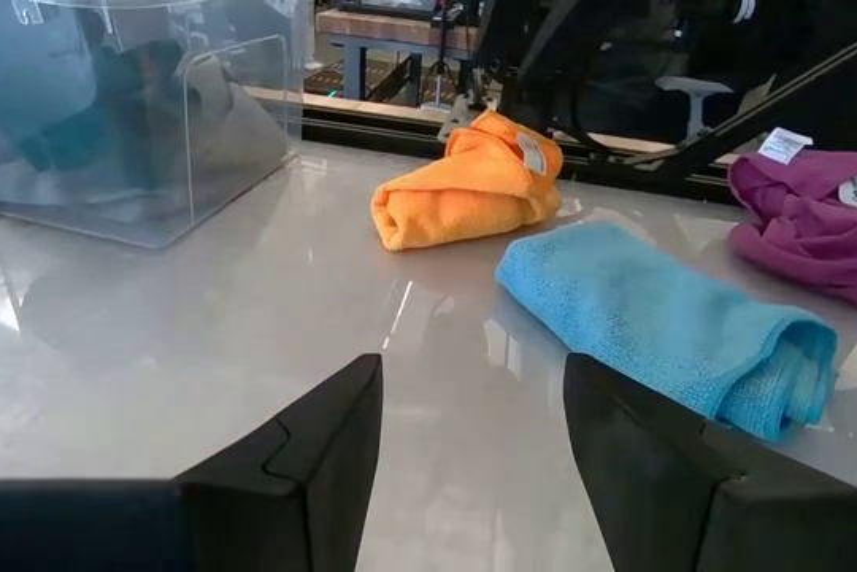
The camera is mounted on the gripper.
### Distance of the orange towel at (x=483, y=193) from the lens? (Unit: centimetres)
35.5

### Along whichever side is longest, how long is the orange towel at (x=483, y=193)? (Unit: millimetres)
140

